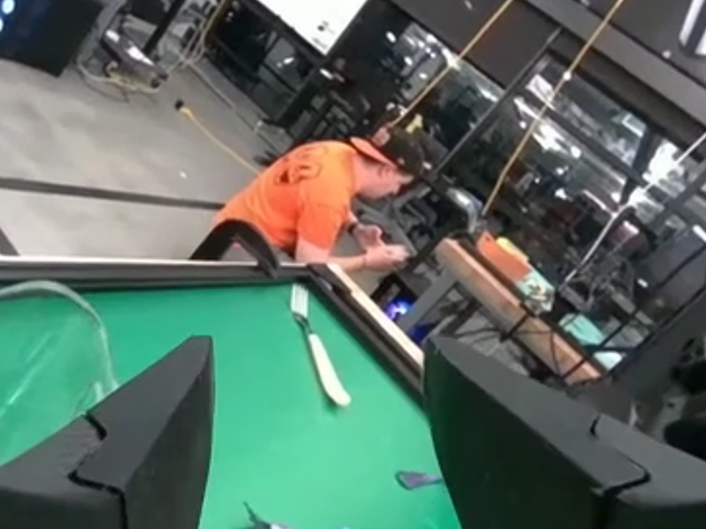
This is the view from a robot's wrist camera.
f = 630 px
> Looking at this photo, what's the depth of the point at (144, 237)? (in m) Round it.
2.51 m.
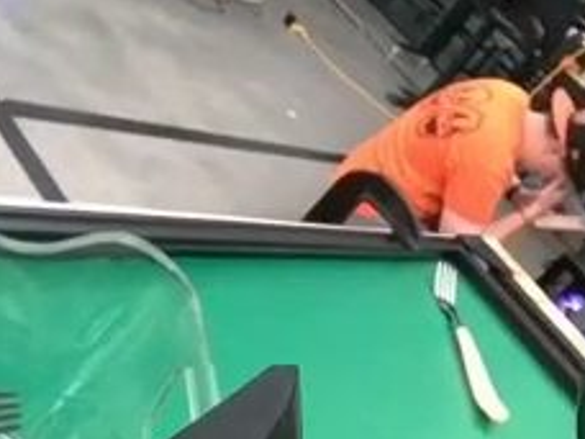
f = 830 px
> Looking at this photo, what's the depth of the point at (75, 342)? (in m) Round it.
0.41 m.
